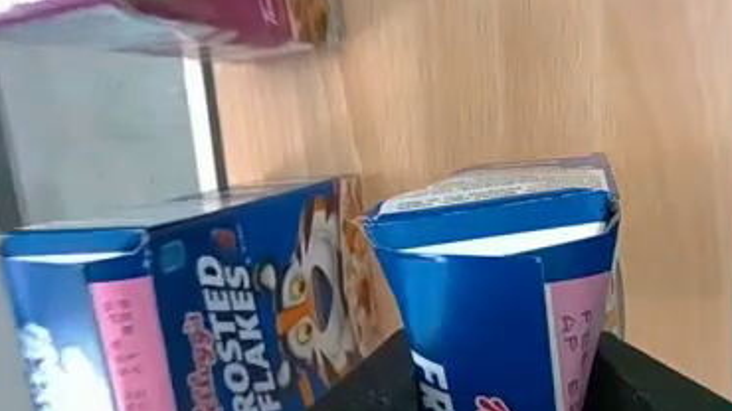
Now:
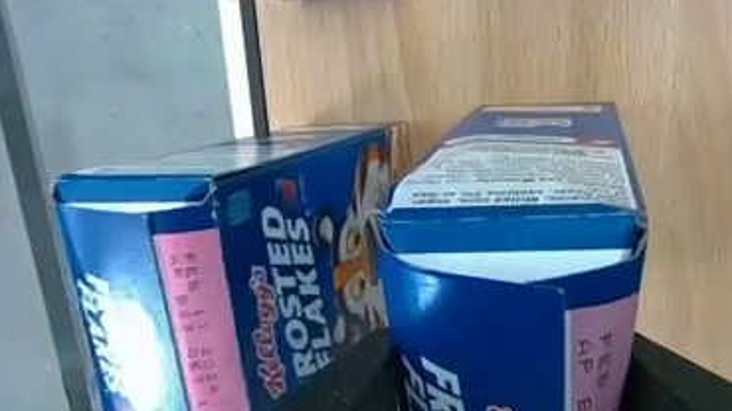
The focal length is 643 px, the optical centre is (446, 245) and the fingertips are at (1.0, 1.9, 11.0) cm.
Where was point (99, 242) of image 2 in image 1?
[40, 292]
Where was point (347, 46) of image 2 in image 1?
[299, 106]
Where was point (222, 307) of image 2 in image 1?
[156, 351]
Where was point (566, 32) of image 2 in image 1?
[501, 85]
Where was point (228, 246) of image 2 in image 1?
[162, 292]
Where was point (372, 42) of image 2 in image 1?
[322, 101]
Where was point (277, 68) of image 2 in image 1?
[235, 128]
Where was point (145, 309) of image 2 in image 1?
[83, 354]
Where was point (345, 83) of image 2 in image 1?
[298, 141]
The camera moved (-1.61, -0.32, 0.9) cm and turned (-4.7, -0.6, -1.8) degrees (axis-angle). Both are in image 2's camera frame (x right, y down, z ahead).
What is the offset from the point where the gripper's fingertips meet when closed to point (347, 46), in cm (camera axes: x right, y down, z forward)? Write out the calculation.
Same point in image 1: (299, 106)
Lens distortion: small
Without the rotation = (299, 106) rotated by (4.7, 0.6, 1.8) degrees = (308, 45)
Disparity in x = 308 − 347 = -39 px
Pixels from centre = 308 − 446 = -138 px
Depth = (focal length × move right − pixels from centre × move ahead) ÷ disparity = (643 × (-1.61) − (-138) × 0.9) ÷ (-39) = (-1035.23 − (-124.2)) ÷ (-39) = -911.03 ÷ (-39) = 23.4 cm
Right of the camera = (x − centre x) × depth ÷ focal length = (347 − 446) × 23.4 ÷ 643 = -3.6 cm
Down from the camera = (y − centre y) × depth ÷ focal length = (46 − 245) × 23.4 ÷ 643 = -7.2 cm
From the fingertips = (right, down, depth) − fingertips = (-3.6, -7.2, 23.4) − (1.0, 1.9, 11.0) = (-4.6, -9.1, 12.4) cm
Between the fingers? no
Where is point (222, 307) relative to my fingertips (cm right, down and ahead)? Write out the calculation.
Same point in image 1: (156, 351)
Lens distortion: small
Without the rotation = (156, 351) rotated by (4.7, 0.6, 1.8) degrees = (164, 288)
Disparity in x = 164 − 222 = -58 px
Pixels from centre = 164 − 446 = -282 px
Depth = (focal length × move right − pixels from centre × move ahead) ÷ disparity = (643 × (-1.61) − (-282) × 0.9) ÷ (-58) = (-1035.23 − (-253.8)) ÷ (-58) = -781.43 ÷ (-58) = 13.5 cm
Right of the camera = (x − centre x) × depth ÷ focal length = (222 − 446) × 13.5 ÷ 643 = -4.7 cm
Down from the camera = (y − centre y) × depth ÷ focal length = (307 − 245) × 13.5 ÷ 643 = 1.3 cm
From the fingertips = (right, down, depth) − fingertips = (-4.7, 1.3, 13.5) − (1.0, 1.9, 11.0) = (-5.7, -0.6, 2.5) cm
Between the fingers? no
